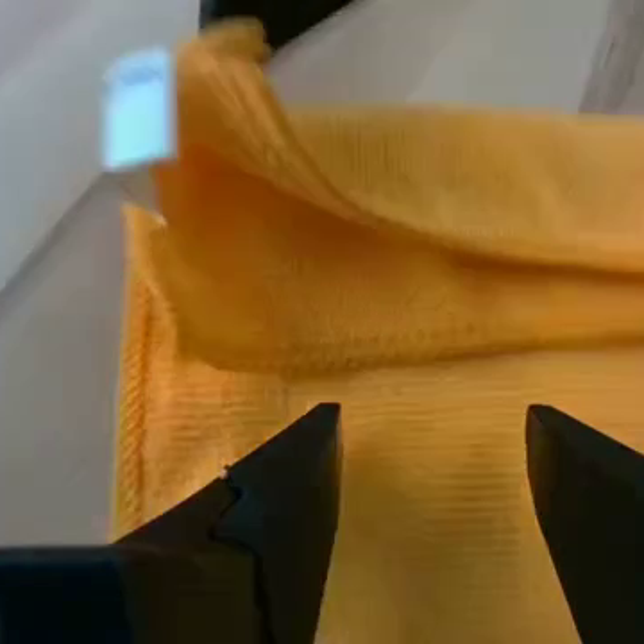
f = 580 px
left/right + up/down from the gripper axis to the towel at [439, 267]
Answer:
Move the gripper 0.2 centimeters to the right and 2.5 centimeters up.
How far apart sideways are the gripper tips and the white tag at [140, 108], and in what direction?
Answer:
About 5.0 centimeters to the left, I think.
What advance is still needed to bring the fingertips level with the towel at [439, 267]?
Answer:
2.6 centimeters or so.
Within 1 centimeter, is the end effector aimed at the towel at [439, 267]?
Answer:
No.
